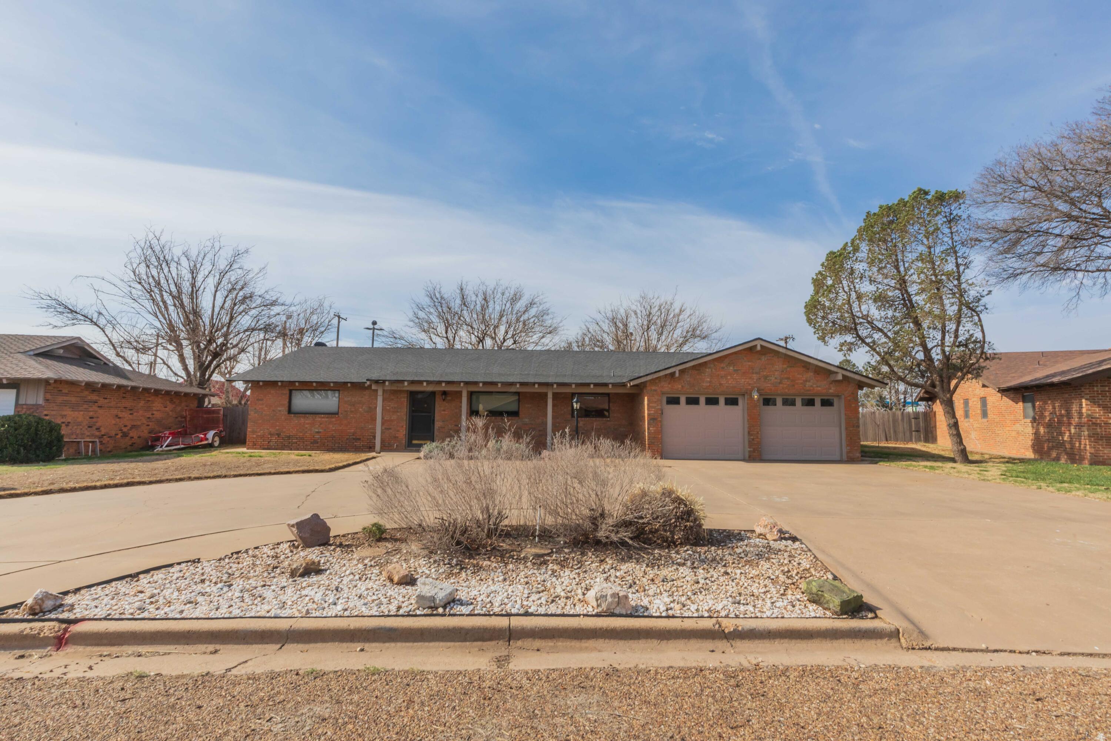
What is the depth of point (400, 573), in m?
4.438
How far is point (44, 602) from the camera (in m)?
3.834
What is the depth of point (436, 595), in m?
3.928
